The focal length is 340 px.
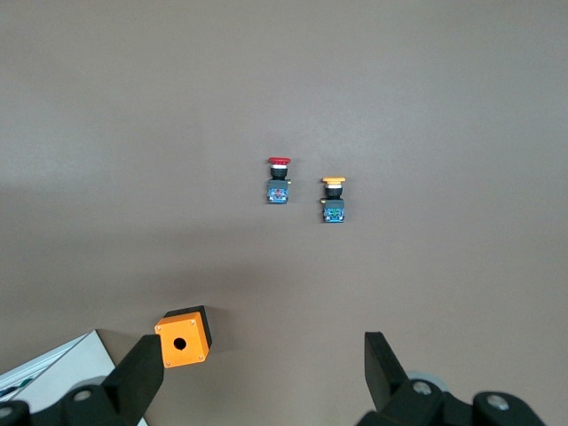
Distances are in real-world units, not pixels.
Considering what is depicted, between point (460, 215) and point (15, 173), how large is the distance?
80.1 centimetres

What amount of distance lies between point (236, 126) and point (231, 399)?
51.7 centimetres

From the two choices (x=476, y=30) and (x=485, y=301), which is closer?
(x=476, y=30)

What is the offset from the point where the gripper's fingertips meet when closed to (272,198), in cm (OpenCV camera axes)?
(-1.3, -8.7, 42.1)

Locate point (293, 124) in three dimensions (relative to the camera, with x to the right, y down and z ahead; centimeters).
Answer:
(1.3, -15.6, 59.6)

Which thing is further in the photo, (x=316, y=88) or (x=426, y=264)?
(x=426, y=264)

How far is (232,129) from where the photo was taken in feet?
1.961

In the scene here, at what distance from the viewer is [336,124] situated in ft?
1.956

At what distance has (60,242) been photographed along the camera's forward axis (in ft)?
2.043

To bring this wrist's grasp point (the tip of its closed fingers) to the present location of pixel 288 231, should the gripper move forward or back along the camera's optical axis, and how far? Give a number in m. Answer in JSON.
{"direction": "forward", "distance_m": 0.456}

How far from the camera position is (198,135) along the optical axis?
600 millimetres

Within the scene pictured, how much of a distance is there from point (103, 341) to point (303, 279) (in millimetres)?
399

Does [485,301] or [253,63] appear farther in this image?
[485,301]

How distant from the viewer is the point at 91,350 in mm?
605

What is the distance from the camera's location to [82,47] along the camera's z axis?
1.906 ft

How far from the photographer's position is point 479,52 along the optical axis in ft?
1.905

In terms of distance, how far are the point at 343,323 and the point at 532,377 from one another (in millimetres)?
382

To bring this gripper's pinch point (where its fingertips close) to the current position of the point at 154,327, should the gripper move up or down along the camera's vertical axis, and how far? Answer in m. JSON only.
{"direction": "down", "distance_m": 0.131}

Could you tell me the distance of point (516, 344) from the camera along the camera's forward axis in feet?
2.117

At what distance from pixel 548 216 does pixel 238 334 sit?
1.989 feet

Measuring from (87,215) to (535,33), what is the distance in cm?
84.1

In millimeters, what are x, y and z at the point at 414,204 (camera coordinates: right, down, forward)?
(231, -18, 614)

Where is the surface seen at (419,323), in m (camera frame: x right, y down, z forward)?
(0.250, 0.205, 0.641)

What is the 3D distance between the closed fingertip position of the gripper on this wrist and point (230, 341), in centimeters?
52.4

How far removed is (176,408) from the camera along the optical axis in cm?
66.4
